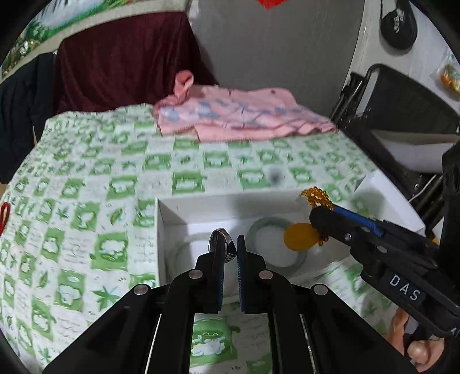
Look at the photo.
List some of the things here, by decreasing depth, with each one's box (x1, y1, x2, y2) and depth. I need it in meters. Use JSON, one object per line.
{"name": "pink cloth", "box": [153, 70, 337, 142], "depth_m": 0.365}
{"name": "white box", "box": [156, 189, 349, 296], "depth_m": 0.177}
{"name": "pale green bangle", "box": [245, 217, 307, 277], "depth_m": 0.166}
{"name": "pale green bangle", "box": [166, 233, 211, 281], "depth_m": 0.157}

